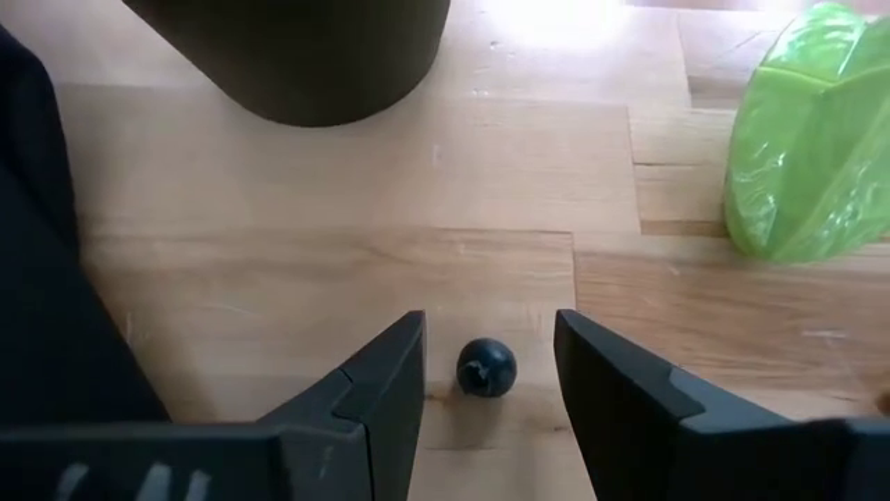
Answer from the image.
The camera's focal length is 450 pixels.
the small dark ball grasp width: 0.6 in
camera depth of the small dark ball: 4.4 in
